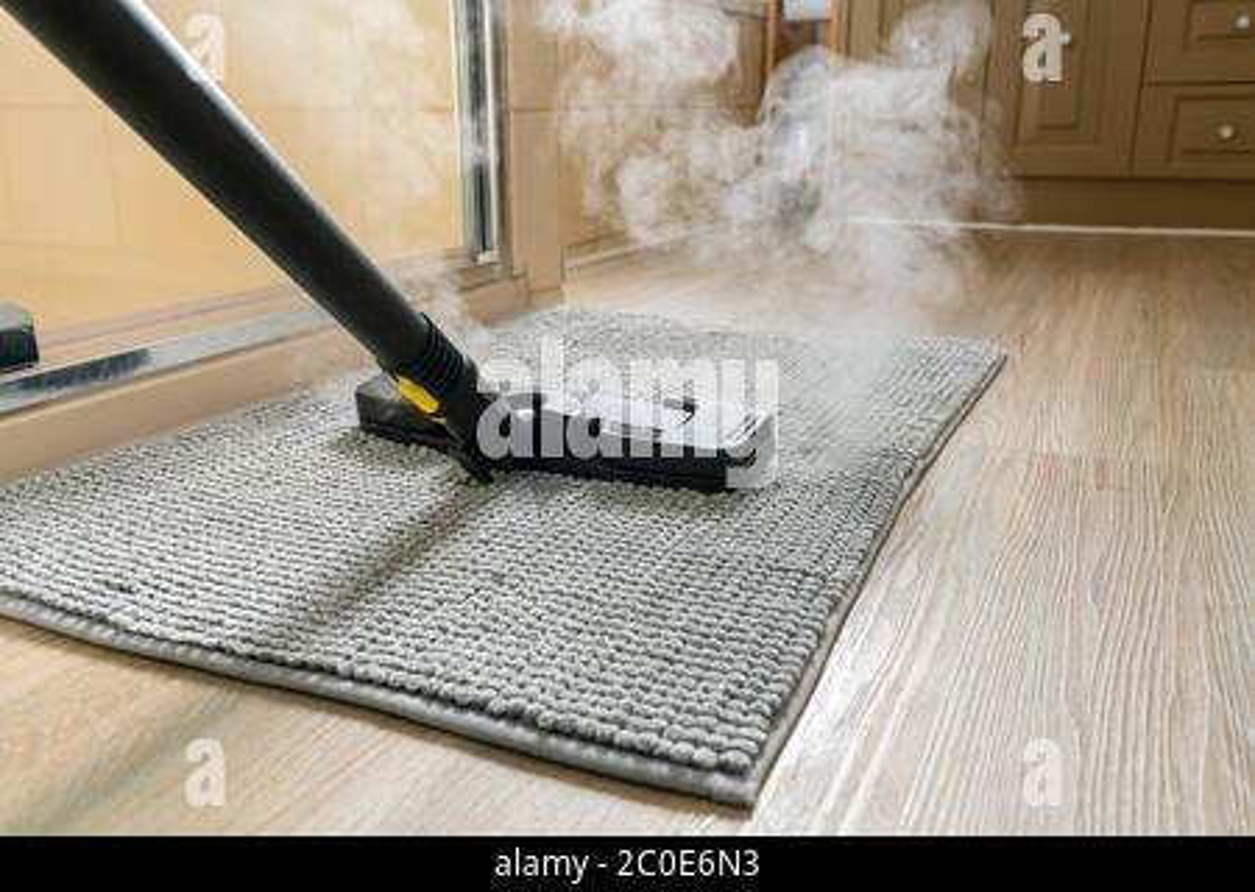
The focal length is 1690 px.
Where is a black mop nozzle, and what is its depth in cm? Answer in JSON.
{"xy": [592, 436], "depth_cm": 114.2}
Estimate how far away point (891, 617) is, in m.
0.980
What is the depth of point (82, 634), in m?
0.964
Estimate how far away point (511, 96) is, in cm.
163.2
